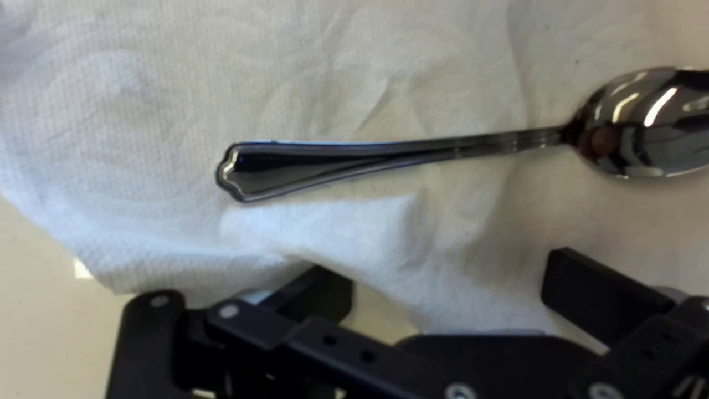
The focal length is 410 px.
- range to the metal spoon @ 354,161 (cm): 12.9
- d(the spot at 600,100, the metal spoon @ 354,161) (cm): 8.4
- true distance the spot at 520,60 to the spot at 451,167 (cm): 4.1
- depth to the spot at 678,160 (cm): 13.4
